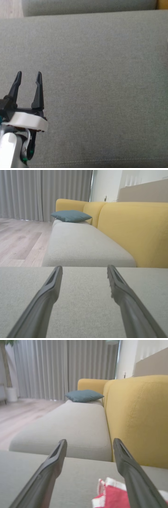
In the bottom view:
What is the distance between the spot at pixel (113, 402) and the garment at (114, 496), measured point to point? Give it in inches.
30.1 in
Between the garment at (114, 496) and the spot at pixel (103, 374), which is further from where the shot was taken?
The spot at pixel (103, 374)
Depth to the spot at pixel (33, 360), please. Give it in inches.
139.3 in
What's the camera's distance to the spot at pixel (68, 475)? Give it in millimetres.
327 mm
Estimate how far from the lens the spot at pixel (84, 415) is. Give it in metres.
0.975 m
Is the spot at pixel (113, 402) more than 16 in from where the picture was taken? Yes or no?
Yes
